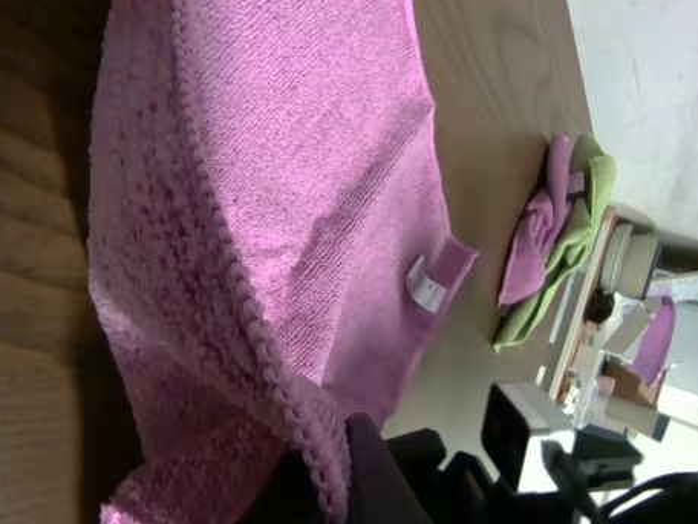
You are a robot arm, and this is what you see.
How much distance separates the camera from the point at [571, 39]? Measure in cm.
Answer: 53.2 cm.
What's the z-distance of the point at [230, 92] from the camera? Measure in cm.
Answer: 17.3 cm.
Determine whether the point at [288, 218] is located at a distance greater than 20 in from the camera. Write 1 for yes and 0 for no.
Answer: 0
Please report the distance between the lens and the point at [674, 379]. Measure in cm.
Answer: 245.6 cm.
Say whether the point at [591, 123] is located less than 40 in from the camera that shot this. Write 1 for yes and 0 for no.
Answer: 1
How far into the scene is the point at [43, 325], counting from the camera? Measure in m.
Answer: 0.141 m.
